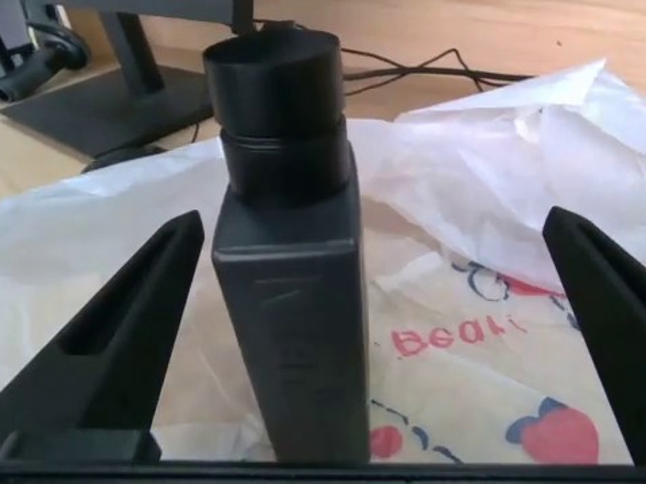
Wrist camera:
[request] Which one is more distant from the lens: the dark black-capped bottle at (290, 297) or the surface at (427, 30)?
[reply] The farther one is the surface at (427, 30).
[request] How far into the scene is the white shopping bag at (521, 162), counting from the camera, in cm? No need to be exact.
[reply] Somewhere near 20 cm.
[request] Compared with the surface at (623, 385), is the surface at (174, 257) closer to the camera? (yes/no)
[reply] No
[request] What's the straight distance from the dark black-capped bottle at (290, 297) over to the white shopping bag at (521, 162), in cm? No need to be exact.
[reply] Looks like 14 cm.
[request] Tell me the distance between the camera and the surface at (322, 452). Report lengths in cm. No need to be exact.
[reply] I'd say 15 cm.
